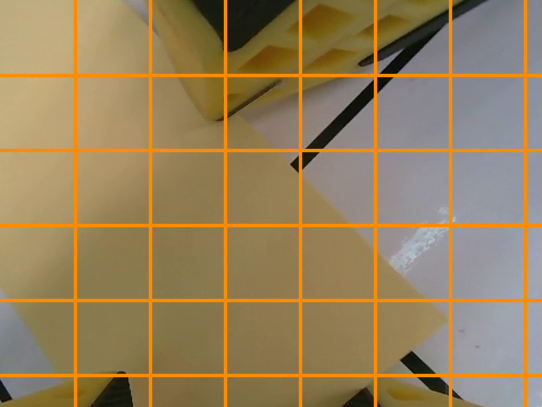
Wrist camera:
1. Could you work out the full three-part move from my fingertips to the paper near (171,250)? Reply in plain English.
Using the gripper's own axes, the move from the fingertips to the paper near (171,250) is 0.020 meters left, 0.015 meters up and 0.041 meters forward.
